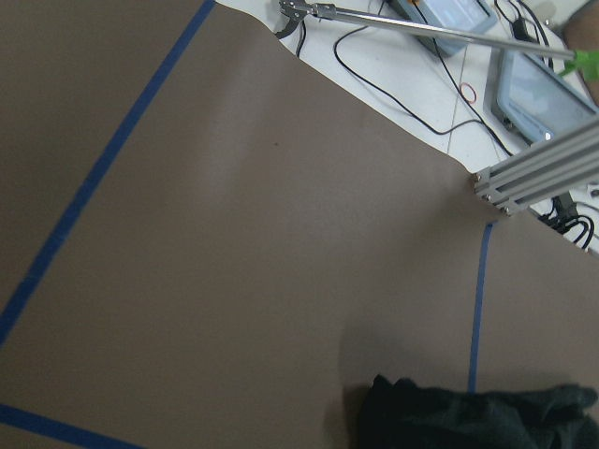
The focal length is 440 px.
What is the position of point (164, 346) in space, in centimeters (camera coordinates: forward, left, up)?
(31.7, 9.9, -8.7)

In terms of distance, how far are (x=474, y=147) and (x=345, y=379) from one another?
1.711ft

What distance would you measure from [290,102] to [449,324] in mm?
280

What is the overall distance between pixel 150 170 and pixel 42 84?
0.103 m

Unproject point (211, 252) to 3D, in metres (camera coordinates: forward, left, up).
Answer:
(0.357, 0.073, -0.021)

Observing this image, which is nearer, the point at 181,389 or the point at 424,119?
the point at 181,389

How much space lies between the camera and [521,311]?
1.659ft

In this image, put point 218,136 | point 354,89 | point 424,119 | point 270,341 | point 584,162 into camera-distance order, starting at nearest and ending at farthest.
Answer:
point 270,341 < point 218,136 < point 584,162 < point 354,89 < point 424,119

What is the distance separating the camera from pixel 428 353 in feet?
1.382

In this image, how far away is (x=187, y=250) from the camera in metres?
0.348

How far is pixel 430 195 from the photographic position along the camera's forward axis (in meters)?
0.498

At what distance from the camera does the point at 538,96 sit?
2.790 feet

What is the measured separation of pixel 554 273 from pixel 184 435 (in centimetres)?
49.0

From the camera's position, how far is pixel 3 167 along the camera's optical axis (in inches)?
12.04

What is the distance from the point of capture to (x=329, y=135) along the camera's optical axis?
457 millimetres

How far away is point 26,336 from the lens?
0.281 m

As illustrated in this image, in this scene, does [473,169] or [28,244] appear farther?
[473,169]

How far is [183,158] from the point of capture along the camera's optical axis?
372mm

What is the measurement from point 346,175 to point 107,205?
0.761ft

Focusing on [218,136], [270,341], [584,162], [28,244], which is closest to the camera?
[28,244]

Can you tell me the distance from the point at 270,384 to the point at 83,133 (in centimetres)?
24.6

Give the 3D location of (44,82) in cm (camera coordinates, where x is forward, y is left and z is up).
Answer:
(33.8, 19.9, 11.3)

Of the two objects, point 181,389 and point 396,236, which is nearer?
point 181,389
